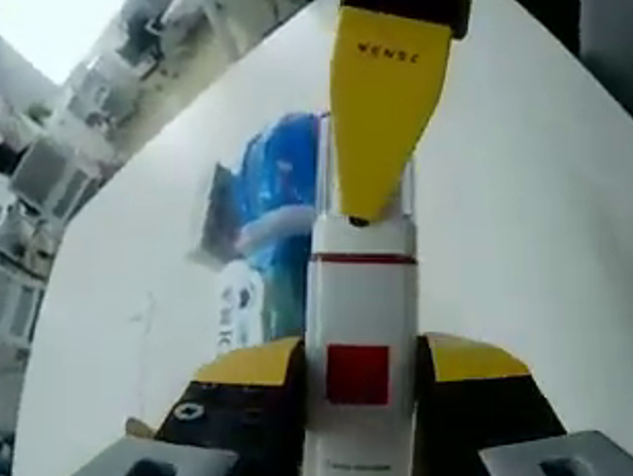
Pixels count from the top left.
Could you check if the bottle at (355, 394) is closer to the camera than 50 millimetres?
no

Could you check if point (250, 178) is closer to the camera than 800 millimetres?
yes

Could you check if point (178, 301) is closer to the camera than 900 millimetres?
yes

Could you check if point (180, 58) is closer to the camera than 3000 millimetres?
no

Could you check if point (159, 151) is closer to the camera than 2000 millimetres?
yes

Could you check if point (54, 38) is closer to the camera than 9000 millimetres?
yes

